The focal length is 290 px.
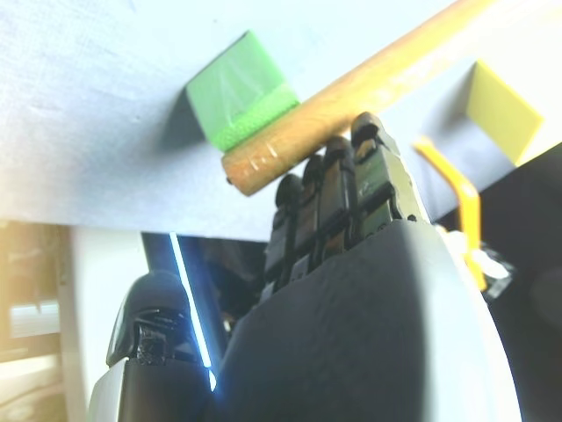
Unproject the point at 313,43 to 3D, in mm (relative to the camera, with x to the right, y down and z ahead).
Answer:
(10, -147, 235)

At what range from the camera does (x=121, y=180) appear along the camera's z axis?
26.5 centimetres

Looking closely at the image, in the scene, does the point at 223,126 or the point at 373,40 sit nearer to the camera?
the point at 223,126

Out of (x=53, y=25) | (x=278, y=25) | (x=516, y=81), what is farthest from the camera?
(x=516, y=81)

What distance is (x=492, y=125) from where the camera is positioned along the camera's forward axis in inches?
15.48

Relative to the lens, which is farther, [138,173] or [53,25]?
[138,173]

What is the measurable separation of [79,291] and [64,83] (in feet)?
1.81

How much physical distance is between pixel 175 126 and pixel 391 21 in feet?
0.68

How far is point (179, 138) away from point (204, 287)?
531 mm

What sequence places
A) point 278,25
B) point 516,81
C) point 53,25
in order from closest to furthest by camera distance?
point 53,25, point 278,25, point 516,81

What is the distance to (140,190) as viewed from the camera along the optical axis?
285mm

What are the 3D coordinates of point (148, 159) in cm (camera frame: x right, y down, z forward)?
(-13.6, -5.8, 25.9)

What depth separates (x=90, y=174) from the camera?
0.799 feet

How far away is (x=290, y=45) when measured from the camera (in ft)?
0.75

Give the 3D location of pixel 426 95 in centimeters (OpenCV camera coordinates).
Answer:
(15.8, -16.2, 36.3)

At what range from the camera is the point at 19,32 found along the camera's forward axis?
14.8cm

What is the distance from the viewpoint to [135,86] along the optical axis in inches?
7.90

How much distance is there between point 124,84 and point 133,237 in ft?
1.78

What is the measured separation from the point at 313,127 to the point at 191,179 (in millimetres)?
178

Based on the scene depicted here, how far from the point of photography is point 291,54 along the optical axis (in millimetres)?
234

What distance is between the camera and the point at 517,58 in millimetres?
324

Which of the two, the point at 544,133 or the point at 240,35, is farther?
the point at 544,133

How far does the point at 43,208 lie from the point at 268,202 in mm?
248
